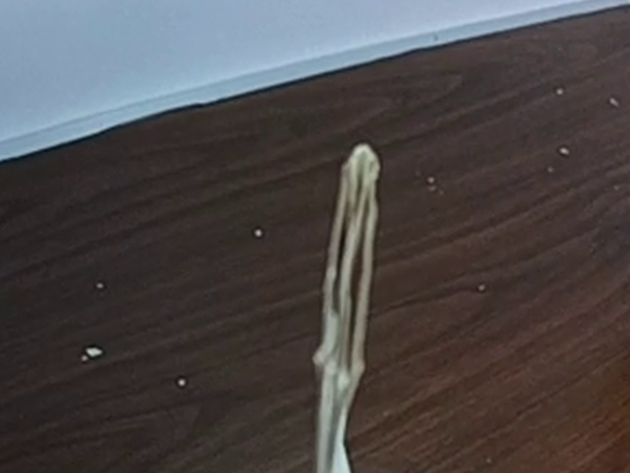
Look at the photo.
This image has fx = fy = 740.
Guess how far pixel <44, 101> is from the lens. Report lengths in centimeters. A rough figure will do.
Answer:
51 cm
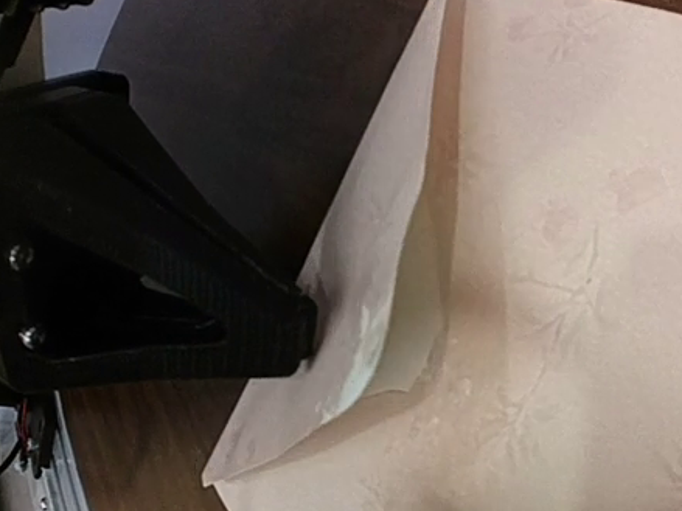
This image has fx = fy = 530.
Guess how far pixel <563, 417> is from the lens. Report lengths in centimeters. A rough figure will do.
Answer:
8 cm
